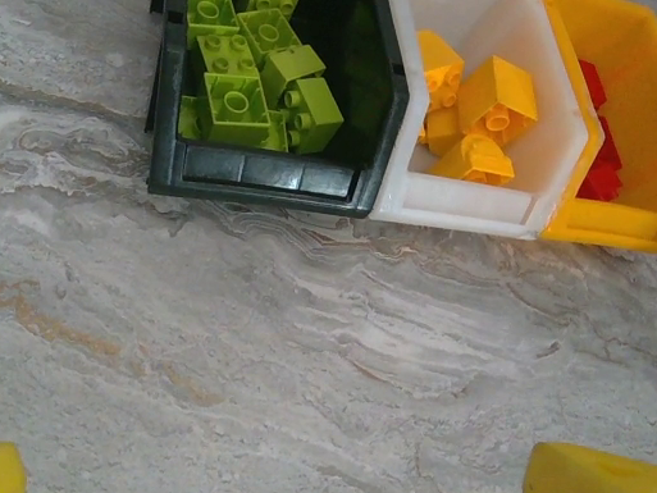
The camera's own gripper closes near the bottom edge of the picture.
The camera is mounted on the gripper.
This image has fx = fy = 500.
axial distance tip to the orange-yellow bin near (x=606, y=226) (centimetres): 24.6
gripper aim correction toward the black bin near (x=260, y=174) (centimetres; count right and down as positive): (-0.6, -1.2)
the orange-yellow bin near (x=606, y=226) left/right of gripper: right
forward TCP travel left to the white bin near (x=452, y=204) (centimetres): 21.2
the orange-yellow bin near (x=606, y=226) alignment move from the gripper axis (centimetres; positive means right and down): (22.0, 3.6)
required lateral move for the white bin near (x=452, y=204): right
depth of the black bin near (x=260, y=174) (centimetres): 25.2
